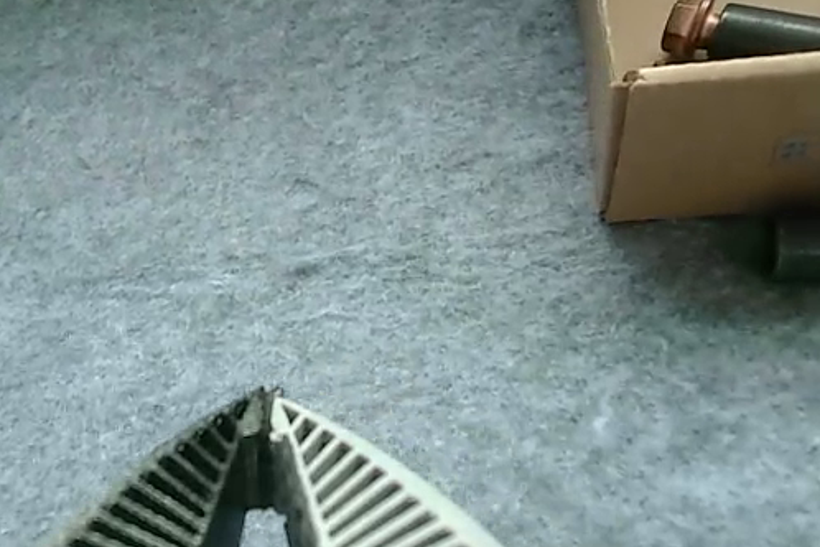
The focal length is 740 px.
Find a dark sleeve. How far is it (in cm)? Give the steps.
Pixel: (804, 246)
Endpoints: (803, 215), (803, 279)
Apparent size = 279 - 215 = 64 px
Actual size ≈ 1.5 cm
Depth = focal length · actual size / apparent size = 740 · 1.5 / 64 = 17.3 cm
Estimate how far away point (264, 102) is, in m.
0.260
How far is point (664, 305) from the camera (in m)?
0.185
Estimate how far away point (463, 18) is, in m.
0.256
